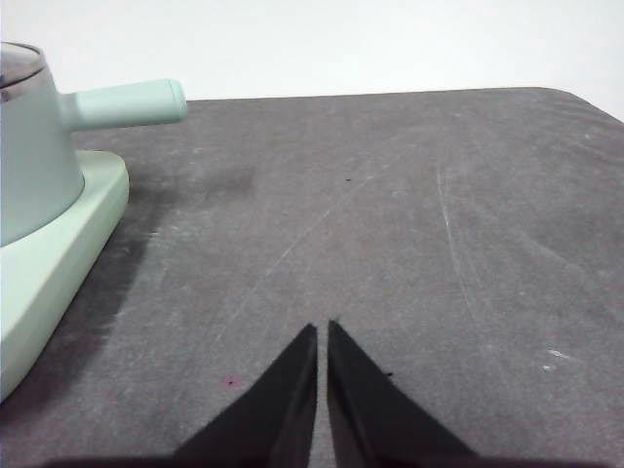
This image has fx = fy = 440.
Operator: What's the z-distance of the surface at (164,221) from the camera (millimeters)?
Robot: approx. 393 millimeters
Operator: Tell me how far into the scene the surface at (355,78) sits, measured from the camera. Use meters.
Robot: approx. 0.692 meters
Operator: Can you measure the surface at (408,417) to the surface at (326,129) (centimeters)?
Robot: approx. 53.4 centimeters
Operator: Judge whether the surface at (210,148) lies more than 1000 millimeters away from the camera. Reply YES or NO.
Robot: NO
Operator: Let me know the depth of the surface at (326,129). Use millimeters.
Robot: approx. 582 millimeters
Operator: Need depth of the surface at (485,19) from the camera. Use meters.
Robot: approx. 0.656 meters
